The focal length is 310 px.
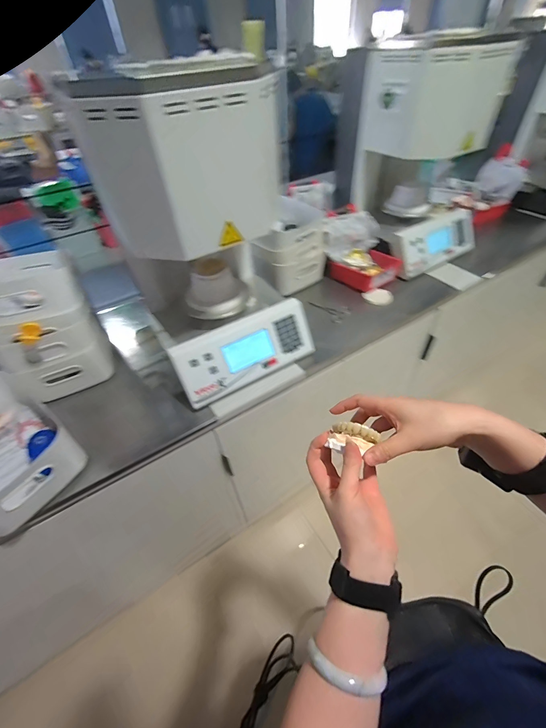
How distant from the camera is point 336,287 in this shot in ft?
3.266

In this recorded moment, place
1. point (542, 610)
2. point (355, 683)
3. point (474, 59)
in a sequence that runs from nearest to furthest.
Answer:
point (355, 683)
point (474, 59)
point (542, 610)

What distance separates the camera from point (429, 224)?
1062 millimetres

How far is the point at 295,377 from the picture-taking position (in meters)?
0.780

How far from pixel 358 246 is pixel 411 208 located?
0.772 ft

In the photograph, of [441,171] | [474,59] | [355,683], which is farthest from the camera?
[441,171]

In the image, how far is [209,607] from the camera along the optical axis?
1.147 metres

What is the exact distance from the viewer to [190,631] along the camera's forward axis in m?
1.115

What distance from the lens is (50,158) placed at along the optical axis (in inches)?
76.26

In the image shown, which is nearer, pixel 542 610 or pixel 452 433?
pixel 452 433

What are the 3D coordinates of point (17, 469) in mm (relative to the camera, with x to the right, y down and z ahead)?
(-524, 217, 642)

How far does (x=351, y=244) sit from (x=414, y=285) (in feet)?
0.822

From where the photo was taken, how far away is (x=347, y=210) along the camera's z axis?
986 mm

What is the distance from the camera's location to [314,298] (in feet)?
3.273

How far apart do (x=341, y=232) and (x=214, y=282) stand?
19.81 inches

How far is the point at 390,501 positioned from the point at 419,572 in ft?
0.881

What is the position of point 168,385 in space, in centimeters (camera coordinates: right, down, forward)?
(-25.8, 5.4, 77.0)

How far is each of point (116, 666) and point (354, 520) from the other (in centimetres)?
132.7

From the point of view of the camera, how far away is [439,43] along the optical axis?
2.272 ft

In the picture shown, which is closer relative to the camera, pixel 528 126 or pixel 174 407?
pixel 174 407

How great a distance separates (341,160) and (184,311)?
0.741 m

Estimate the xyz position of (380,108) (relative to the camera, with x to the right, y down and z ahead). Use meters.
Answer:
(0.293, -0.692, 0.848)
